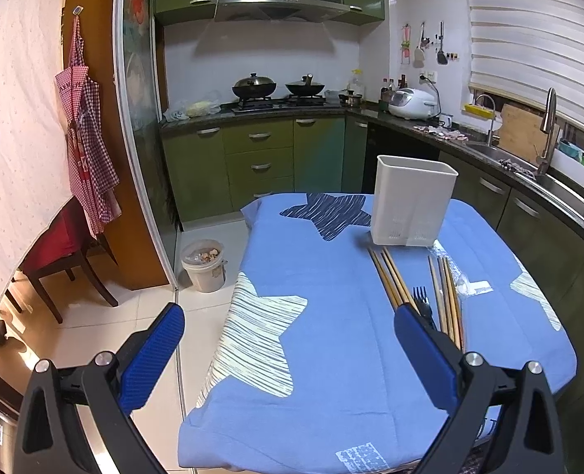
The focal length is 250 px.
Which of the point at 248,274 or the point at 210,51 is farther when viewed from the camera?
the point at 210,51

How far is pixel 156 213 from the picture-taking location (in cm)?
120.4

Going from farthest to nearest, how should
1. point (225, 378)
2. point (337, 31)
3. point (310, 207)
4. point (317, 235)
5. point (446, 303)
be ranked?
point (337, 31) → point (310, 207) → point (317, 235) → point (446, 303) → point (225, 378)

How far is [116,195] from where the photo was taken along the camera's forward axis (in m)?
0.96

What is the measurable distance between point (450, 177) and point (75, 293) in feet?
6.59

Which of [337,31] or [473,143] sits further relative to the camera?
[337,31]

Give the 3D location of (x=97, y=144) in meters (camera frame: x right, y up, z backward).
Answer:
(-0.816, 0.387, -0.783)

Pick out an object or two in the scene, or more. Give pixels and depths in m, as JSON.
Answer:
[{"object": "chopsticks", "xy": [392, 276], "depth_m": 0.395}, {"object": "black fork", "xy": [422, 299], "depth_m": 0.348}, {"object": "blue star-print worktop", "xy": [333, 336], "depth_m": 0.310}]

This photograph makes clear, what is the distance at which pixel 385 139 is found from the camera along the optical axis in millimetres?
1336

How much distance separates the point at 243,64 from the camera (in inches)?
66.83

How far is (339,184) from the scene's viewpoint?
2.01 m

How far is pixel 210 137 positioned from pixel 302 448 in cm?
163.0

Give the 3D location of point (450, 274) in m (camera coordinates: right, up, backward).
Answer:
(0.281, -0.067, -0.385)

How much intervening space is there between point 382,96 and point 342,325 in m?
1.97

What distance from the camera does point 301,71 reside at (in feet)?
6.13

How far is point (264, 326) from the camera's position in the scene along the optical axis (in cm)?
32.5

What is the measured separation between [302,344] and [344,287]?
11.9cm

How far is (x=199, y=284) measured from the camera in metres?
1.29
